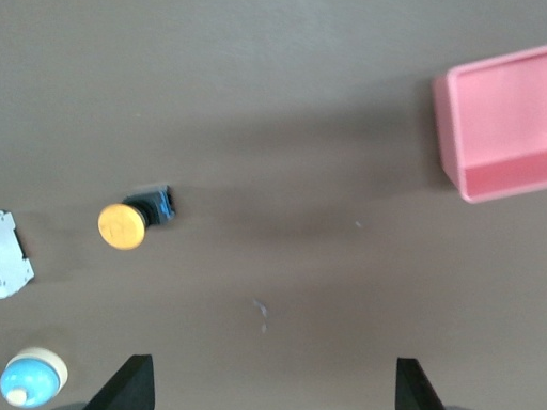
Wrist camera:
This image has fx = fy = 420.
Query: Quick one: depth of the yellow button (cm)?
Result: 33.9cm.
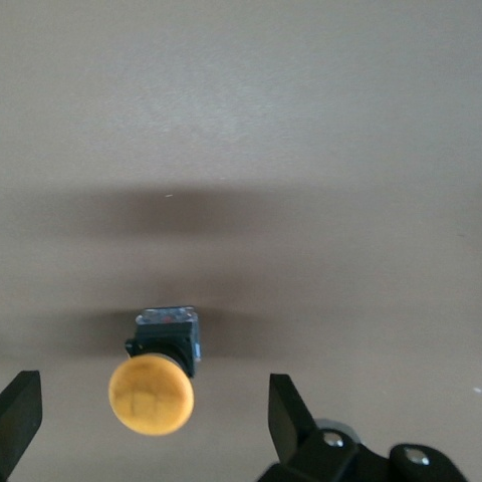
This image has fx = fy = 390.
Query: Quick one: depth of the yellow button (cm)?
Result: 17.2cm.
